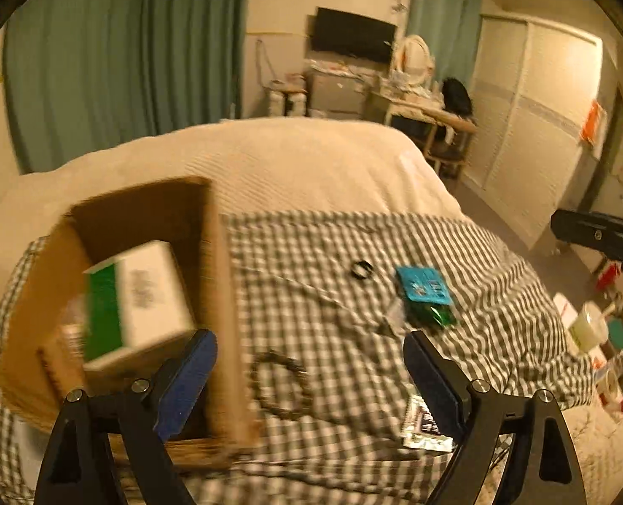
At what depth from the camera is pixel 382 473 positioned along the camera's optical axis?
0.169m

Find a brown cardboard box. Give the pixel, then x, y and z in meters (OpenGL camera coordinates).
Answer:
(218, 294), at (-0.063, -0.028, -0.168)

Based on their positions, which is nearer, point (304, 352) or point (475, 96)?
point (304, 352)

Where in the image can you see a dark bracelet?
(282, 384)

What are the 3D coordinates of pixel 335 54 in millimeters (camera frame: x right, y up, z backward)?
(203, 1686, -1714)

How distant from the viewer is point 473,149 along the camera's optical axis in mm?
2147

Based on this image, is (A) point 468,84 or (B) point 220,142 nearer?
(B) point 220,142

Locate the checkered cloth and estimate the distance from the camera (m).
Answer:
[480, 311], 0.334 m

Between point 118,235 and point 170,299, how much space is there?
0.705 ft

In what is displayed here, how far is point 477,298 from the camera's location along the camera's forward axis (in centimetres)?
33.3

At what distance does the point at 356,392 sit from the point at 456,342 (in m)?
0.156

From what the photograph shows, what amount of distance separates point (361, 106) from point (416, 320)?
204.0 cm

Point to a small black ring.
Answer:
(361, 269)

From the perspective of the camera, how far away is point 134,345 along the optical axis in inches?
4.30

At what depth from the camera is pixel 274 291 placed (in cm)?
32.6

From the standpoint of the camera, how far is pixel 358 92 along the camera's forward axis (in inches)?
67.63

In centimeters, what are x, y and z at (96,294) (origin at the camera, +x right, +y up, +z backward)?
(-14.2, -2.6, -12.6)

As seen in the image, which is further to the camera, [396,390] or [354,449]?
[396,390]

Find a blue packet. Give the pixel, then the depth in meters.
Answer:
(423, 283), 0.336 meters

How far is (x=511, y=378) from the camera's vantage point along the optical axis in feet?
0.810

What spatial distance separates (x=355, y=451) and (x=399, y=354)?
0.411ft

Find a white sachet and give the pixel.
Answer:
(423, 426)

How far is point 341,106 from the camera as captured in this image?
1771 mm
